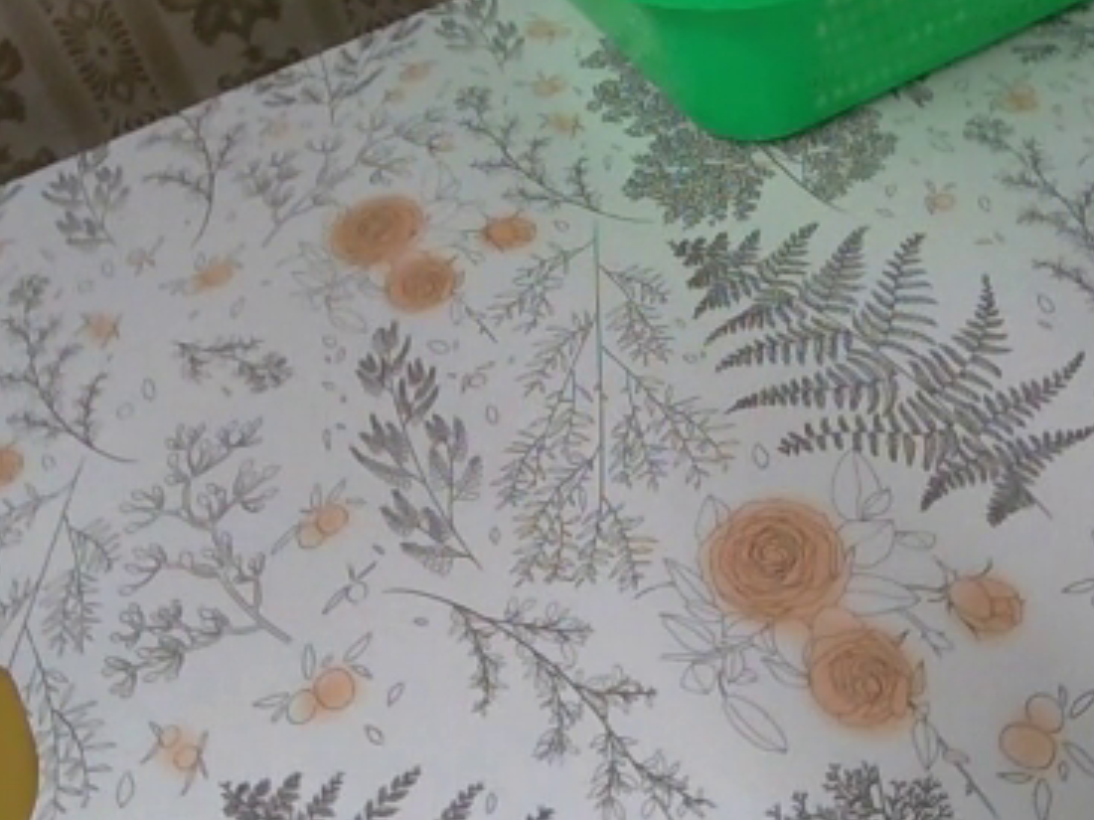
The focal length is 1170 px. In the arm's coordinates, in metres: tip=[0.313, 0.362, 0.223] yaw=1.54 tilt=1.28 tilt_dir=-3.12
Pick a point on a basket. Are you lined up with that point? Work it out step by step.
Basket: at (767, 49)
Where the gripper would land, going straight down: below the image
Gap right in the image ≈ 0.046 m
Gap up in the image ≈ 0.308 m
Image right, in the arm's axes = (cos(yaw), sin(yaw)) = (cos(1.54), sin(1.54)) = (0.031, 1.000)
Image up, in the arm's axes = (-sin(yaw), cos(yaw)) = (-1.000, 0.031)
Move = gap right × image right + gap up × image up = 0.046 × (0.031, 1.000) + 0.308 × (-1.000, 0.031) = (-0.307, 0.056) m
Target = tip + move = (0.313, 0.362) + (-0.307, 0.056) = (0.006, 0.418) m
Length of the move = √((-0.307)² + 0.056²) = 0.312 m
Lined up (within 0.02 m)? 0.312 ≥ 0.02, so no
